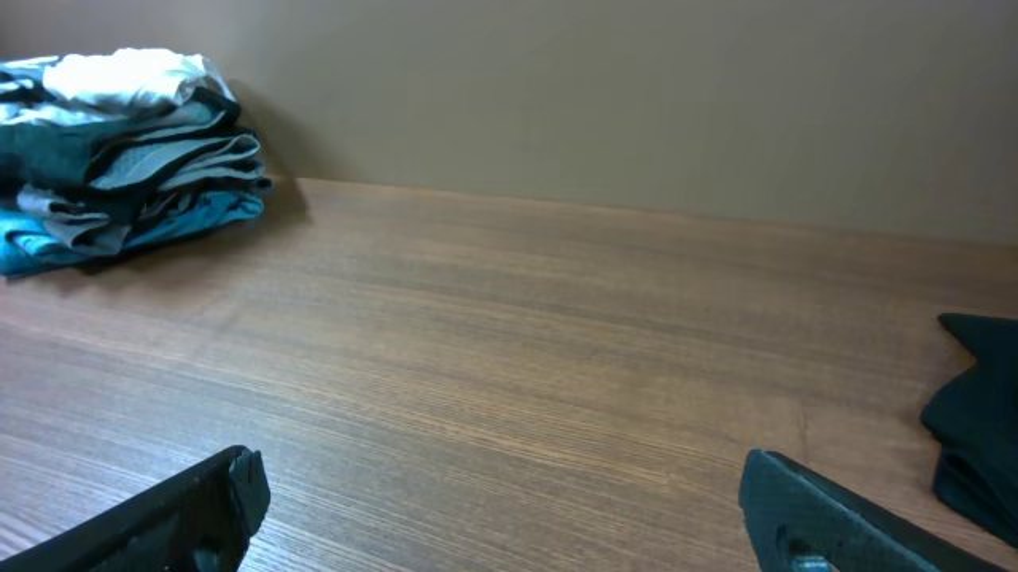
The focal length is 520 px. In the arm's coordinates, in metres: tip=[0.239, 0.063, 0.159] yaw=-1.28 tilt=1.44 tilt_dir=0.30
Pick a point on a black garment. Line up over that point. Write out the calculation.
Black garment: at (971, 413)
Where the gripper would land: below the picture
Offset right in the picture ≈ 0.279 m
Offset up in the picture ≈ 0.163 m
Picture right, in the arm's axes = (cos(yaw), sin(yaw)) = (cos(-1.28), sin(-1.28)) = (0.287, -0.958)
Picture up, in the arm's axes = (-sin(yaw), cos(yaw)) = (0.958, 0.287)
Move = offset right × picture right + offset up × picture up = 0.279 × (0.287, -0.958) + 0.163 × (0.958, 0.287) = (0.236, -0.221) m
New position = tip + move = (0.239, 0.063) + (0.236, -0.221) = (0.475, -0.158) m
Distance to move = √(0.236² + (-0.221)²) = 0.323 m
Lined up before moving (within 0.02 m)? 0.323 ≥ 0.02, so no
